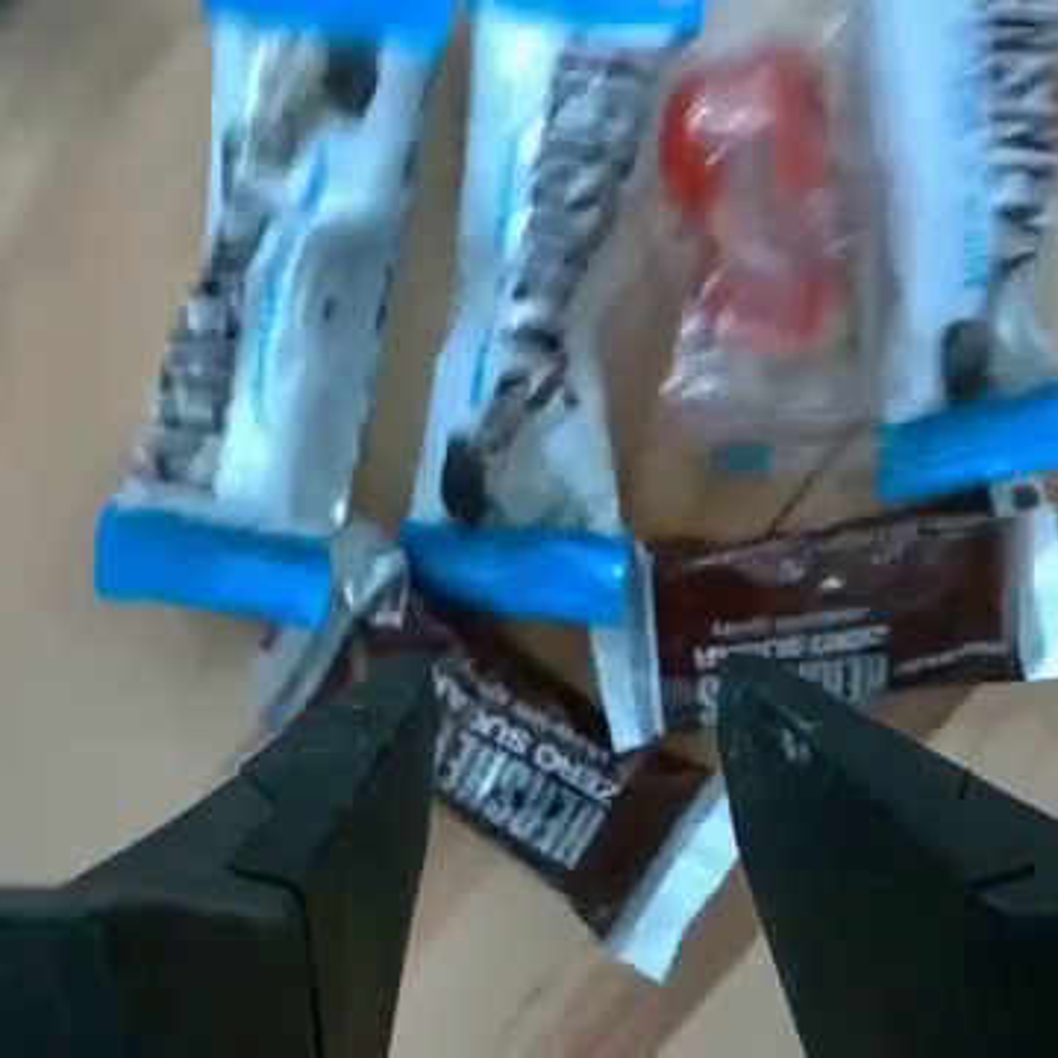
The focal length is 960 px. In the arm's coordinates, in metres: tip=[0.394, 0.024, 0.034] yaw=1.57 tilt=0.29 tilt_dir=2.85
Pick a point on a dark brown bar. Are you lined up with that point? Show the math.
Dark brown bar: pixel (539, 800)
Spot straight below the gripper: (551, 652)
Offset right in the picture ≈ -0.002 m
Offset up in the picture ≈ -0.021 m
Picture right, in the arm's axes = (cos(yaw), sin(yaw)) = (cos(1.57), sin(1.57)) = (0.001, 1.000)
Picture up, in the arm's axes = (-sin(yaw), cos(yaw)) = (-1.000, 0.001)
Move = offset right × picture right + offset up × picture up = -0.002 × (0.001, 1.000) + (-0.021) × (-1.000, 0.001) = (0.021, -0.002) m
Target = tip + move = (0.394, 0.024) + (0.021, -0.002) = (0.415, 0.022) m
Length of the move = √(0.021² + (-0.002)²) = 0.021 m
Lined up (within 0.02 m)? 0.021 ≥ 0.02, so no
